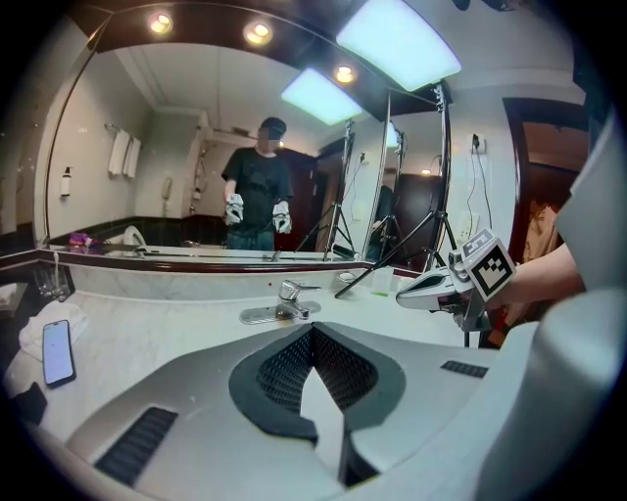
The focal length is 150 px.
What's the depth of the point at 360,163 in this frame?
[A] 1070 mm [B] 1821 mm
[A] 1070 mm
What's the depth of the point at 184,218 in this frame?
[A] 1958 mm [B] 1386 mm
[B] 1386 mm
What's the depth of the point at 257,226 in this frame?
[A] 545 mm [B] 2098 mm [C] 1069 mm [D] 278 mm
[C] 1069 mm
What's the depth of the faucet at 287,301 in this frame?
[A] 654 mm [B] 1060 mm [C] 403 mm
[C] 403 mm
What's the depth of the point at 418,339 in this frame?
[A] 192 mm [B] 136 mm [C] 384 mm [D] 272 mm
[C] 384 mm
